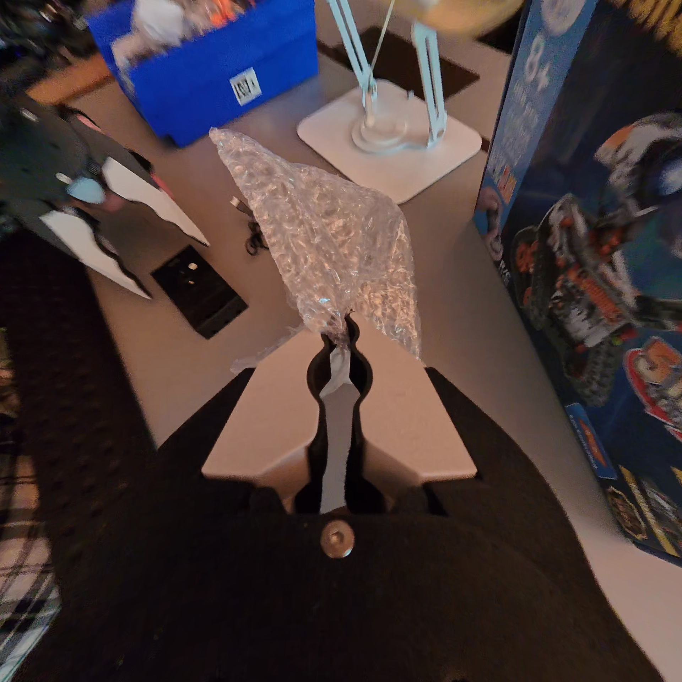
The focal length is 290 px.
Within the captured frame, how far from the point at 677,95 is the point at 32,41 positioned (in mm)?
953

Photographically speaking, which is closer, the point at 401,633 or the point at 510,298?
the point at 401,633

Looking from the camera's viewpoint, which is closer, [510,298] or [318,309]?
[318,309]

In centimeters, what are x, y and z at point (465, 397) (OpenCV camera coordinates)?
(3.6, 1.7, 8.4)

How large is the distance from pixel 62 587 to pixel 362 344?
1.016 ft

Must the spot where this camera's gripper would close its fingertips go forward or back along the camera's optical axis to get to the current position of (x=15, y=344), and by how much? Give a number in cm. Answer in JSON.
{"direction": "forward", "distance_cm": 16.2}

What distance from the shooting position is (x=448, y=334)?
0.915 ft

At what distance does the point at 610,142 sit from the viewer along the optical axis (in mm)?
141

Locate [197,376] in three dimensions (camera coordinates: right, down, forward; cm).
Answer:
(-14.8, 3.7, 29.6)

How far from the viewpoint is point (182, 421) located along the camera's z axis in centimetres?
27.9

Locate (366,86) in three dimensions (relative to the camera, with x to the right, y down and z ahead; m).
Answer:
(0.036, -0.357, 0.402)

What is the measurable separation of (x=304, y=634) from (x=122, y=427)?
305 mm

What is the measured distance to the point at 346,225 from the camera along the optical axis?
14.0 centimetres

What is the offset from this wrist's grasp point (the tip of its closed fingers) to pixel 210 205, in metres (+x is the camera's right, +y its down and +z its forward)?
(-0.179, -0.171, 0.239)

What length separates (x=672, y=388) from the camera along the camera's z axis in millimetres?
139

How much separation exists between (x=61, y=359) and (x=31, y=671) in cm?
36.2

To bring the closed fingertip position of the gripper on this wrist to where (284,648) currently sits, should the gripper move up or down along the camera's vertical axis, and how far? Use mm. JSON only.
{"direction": "down", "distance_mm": 56}

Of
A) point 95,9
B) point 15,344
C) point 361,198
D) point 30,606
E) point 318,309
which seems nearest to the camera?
point 318,309

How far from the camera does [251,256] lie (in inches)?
13.70

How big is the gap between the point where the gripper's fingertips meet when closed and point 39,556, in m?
0.376

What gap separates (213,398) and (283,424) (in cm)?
2.4

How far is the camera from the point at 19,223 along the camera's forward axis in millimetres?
395

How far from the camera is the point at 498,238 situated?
278 mm

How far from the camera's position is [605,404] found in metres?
0.186

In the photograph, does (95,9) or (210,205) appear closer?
(210,205)

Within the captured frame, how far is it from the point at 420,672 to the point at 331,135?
1.659 ft

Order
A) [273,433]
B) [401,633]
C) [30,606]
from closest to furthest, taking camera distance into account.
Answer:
1. [401,633]
2. [273,433]
3. [30,606]
